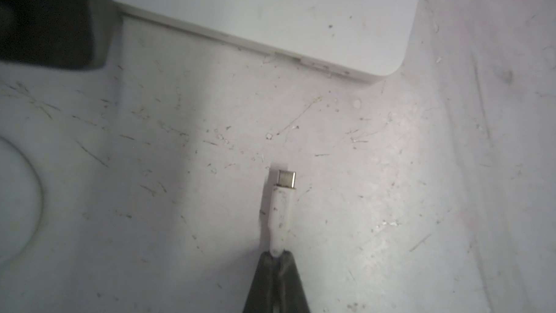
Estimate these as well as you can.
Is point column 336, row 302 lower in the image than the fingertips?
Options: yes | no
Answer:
yes
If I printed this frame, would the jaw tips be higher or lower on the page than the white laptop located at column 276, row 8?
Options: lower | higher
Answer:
lower
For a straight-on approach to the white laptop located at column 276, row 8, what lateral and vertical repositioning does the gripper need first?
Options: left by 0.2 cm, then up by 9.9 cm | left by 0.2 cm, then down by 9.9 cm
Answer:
left by 0.2 cm, then up by 9.9 cm
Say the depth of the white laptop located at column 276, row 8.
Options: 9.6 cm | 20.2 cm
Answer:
9.6 cm
